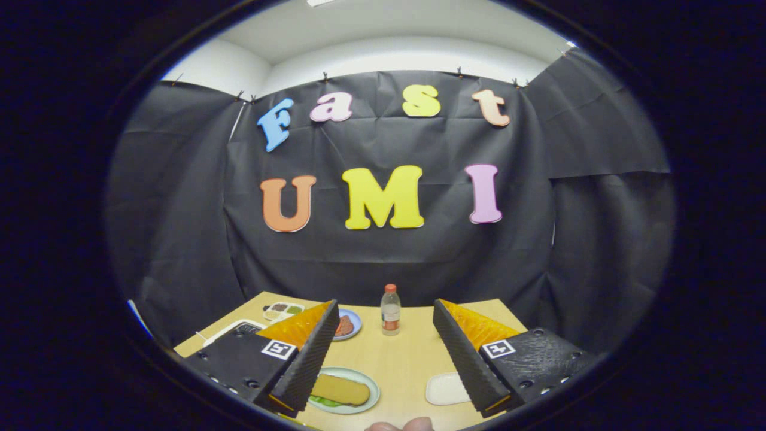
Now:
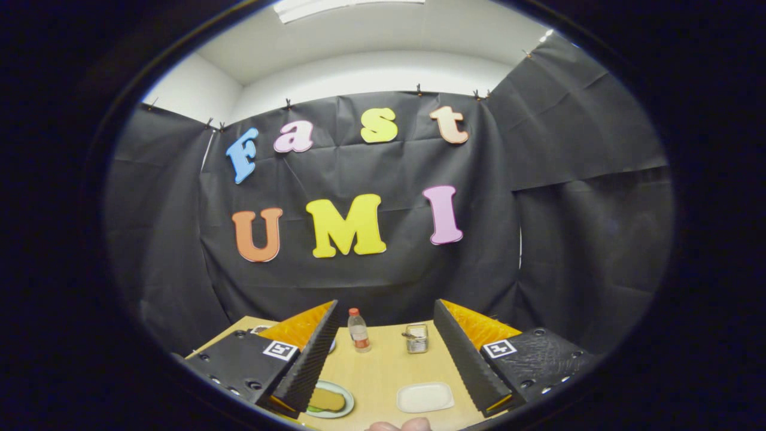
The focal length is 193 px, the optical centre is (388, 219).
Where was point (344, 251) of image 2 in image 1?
[380, 224]
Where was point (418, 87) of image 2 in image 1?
[458, 70]
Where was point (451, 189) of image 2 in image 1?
[493, 168]
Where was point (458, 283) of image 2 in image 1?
[489, 268]
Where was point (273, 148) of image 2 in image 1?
[309, 117]
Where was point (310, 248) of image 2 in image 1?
[343, 218]
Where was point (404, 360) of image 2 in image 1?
[434, 345]
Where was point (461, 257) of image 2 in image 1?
[495, 241]
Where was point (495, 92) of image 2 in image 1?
[534, 82]
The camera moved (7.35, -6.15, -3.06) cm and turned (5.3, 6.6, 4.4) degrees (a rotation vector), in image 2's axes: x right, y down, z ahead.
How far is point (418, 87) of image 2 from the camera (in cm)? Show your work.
Same point in image 1: (458, 70)
Lens distortion: too large to triangulate
Depth ≈ 89.5 cm
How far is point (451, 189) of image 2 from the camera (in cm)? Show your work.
Same point in image 1: (493, 168)
Lens distortion: too large to triangulate
Depth ≈ 89.0 cm
